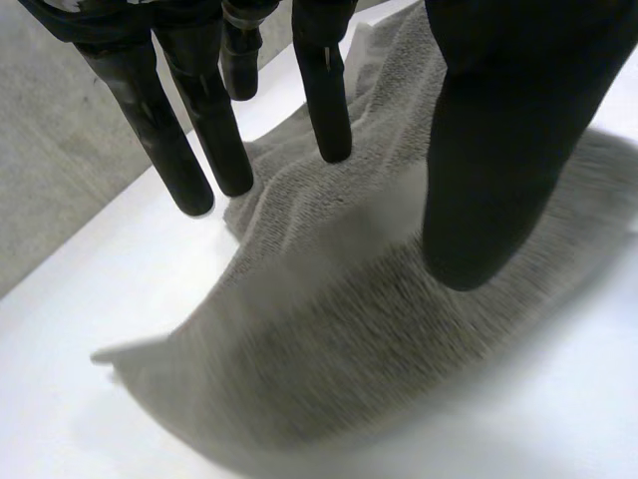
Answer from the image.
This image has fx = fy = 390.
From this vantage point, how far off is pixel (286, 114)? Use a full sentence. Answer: The depth of pixel (286, 114) is 58.7 cm.
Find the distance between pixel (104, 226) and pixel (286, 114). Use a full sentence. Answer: The segment joining pixel (104, 226) and pixel (286, 114) has a length of 34.3 cm.
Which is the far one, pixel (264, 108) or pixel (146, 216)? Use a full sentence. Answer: Out of pixel (264, 108) and pixel (146, 216), the one further from the camera is pixel (264, 108).
